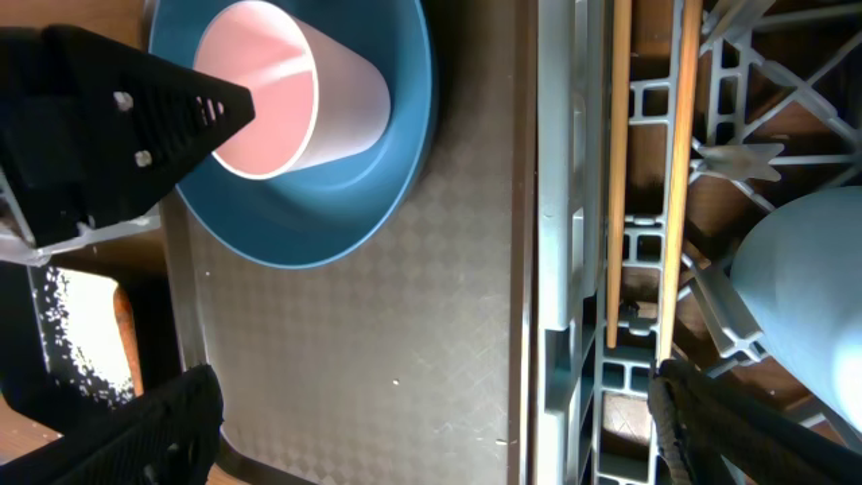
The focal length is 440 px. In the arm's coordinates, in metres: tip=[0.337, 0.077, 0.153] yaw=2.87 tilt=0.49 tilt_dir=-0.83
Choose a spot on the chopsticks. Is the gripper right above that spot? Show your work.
Chopsticks: at (617, 202)
Going straight down, the gripper lands at: (551, 257)
Error right in the picture ≈ 0.031 m
Error up in the picture ≈ 0.034 m
Picture right, in the arm's axes = (cos(yaw), sin(yaw)) = (cos(2.87), sin(2.87)) = (-0.963, 0.268)
Picture up, in the arm's axes = (-sin(yaw), cos(yaw)) = (-0.268, -0.963)
Move = error right × picture right + error up × picture up = 0.031 × (-0.963, 0.268) + 0.034 × (-0.268, -0.963) = (-0.039, -0.024) m
Goal = tip + move = (0.337, 0.077) + (-0.039, -0.024) = (0.298, 0.053) m
Length of the move = √((-0.039)² + (-0.024)²) = 0.046 m
Lined up (within 0.02 m)? 0.046 ≥ 0.02, so no
